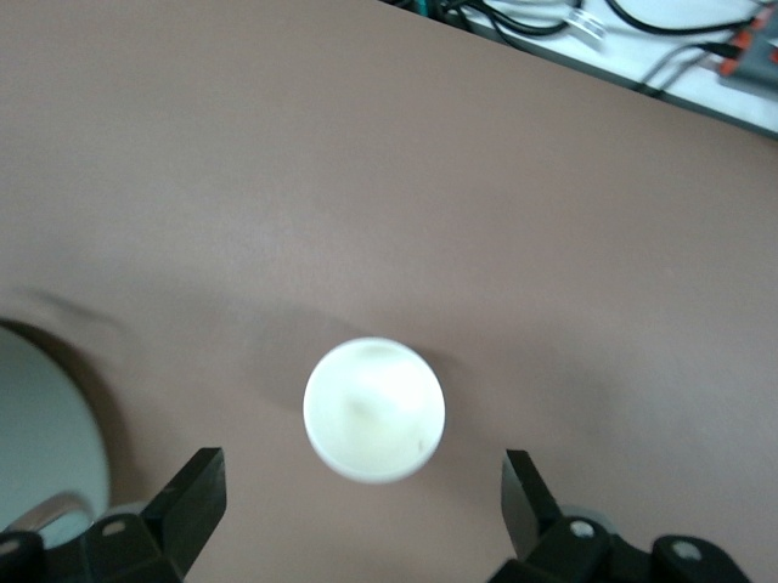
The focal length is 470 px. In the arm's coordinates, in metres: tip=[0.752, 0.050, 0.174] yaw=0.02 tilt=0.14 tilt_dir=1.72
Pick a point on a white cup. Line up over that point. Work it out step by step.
White cup: pixel (373, 407)
Where the gripper would land: (379, 412)
Error right in the image ≈ -0.003 m
Error up in the image ≈ 0.003 m
Image right, in the arm's axes = (cos(yaw), sin(yaw)) = (cos(0.02), sin(0.02)) = (1.000, 0.020)
Image up, in the arm's axes = (-sin(yaw), cos(yaw)) = (-0.020, 1.000)
Move = error right × image right + error up × image up = -0.003 × (1.000, 0.020) + 0.003 × (-0.020, 1.000) = (-0.003, 0.003) m
Goal = tip + move = (0.752, 0.050) + (-0.003, 0.003) = (0.749, 0.053) m
Distance to move = √((-0.003)² + 0.003²) = 0.004 m
Already lined up (within 0.02 m)? 0.004 < 0.02, so yes
